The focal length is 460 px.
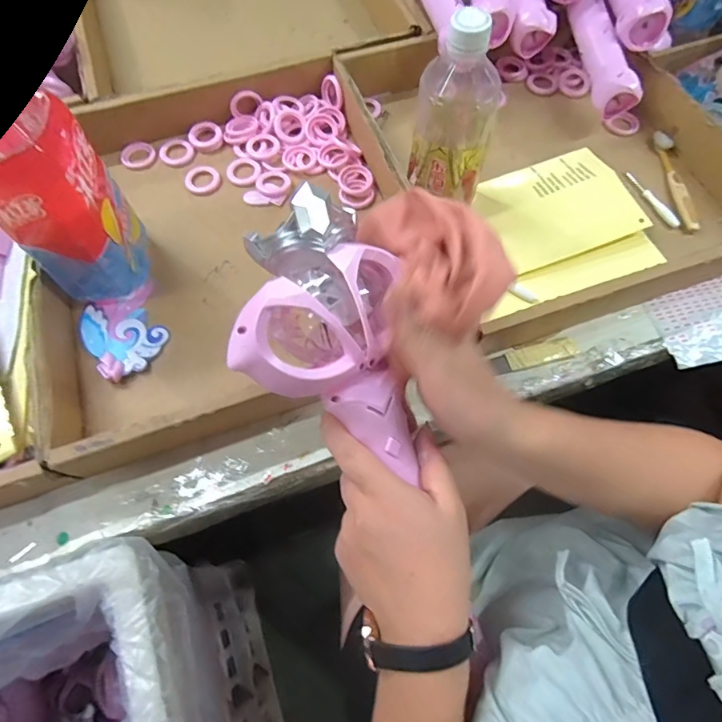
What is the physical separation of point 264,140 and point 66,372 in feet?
1.049

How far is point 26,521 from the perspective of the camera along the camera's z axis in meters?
0.369

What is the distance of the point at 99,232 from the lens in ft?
1.214

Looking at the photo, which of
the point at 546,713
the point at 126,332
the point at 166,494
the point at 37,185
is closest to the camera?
the point at 546,713

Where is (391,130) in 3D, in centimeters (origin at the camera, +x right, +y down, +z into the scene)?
(3.6, -27.3, 54.6)

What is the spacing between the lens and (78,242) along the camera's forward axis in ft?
1.194

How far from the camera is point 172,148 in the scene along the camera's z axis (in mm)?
521

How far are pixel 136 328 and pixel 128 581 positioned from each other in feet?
0.718

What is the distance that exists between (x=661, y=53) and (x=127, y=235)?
24.65 inches

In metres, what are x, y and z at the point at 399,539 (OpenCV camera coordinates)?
(0.021, 0.098, 0.254)

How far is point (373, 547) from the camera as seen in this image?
0.260 meters

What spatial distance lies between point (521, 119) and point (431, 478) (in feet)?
1.557

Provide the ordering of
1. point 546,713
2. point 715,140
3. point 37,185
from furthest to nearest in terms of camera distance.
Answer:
point 715,140, point 37,185, point 546,713

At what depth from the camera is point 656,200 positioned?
1.605 ft

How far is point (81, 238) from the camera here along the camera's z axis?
361 millimetres

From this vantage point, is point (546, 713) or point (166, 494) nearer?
point (546, 713)

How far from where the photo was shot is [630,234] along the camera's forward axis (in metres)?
0.465

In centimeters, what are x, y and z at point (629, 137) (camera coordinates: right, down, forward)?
(31.0, -25.8, 53.2)

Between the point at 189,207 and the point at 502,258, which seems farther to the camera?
the point at 189,207

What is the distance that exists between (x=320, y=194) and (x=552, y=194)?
0.336 meters

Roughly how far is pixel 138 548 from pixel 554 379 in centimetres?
37.5

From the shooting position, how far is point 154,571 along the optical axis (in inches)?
13.53

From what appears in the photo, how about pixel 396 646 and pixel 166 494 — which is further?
pixel 166 494
